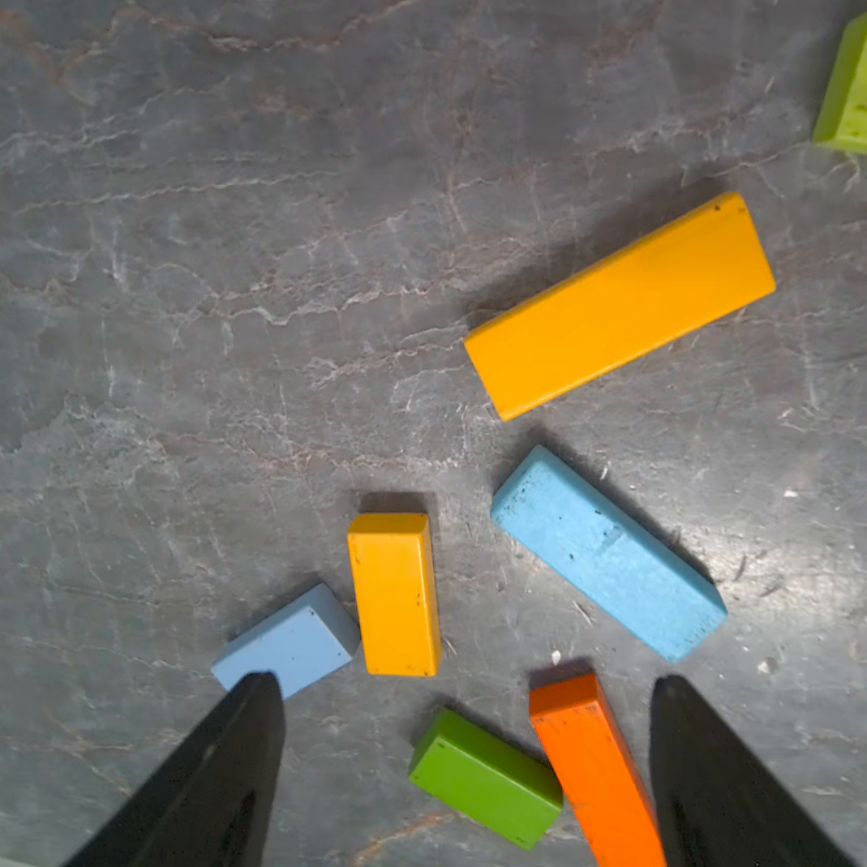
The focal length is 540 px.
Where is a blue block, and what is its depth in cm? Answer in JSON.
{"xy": [553, 510], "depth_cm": 18.7}
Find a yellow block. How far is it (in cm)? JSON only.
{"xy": [688, 274], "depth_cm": 16.0}
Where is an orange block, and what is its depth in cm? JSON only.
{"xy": [569, 710], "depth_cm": 21.0}
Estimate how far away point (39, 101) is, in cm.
18.7
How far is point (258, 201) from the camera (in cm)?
18.6
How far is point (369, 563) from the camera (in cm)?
20.3
